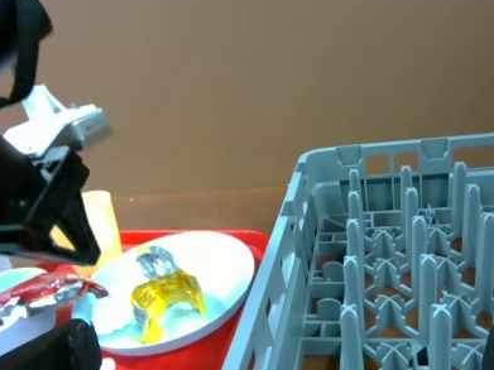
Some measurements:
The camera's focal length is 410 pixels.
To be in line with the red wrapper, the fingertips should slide 0.221 m left.
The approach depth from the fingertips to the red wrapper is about 0.236 m.
